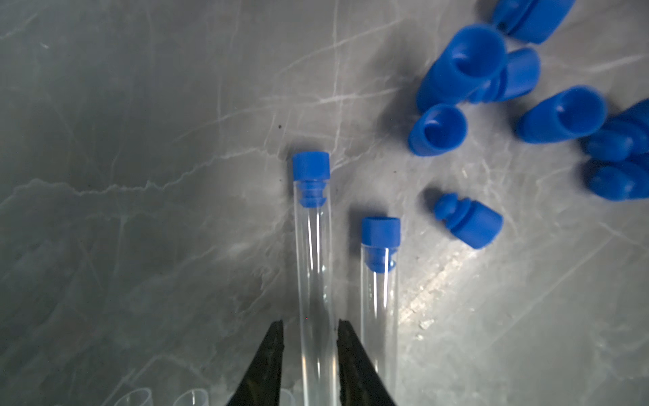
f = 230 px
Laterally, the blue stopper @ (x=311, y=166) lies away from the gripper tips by 0.1 inches to the left.
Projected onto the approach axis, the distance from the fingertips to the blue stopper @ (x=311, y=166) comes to 1.0 inches.
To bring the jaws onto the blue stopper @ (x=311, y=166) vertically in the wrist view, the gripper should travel 2.3 inches up.
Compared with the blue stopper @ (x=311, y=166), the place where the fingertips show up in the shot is lower.
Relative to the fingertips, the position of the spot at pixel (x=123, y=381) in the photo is lower.
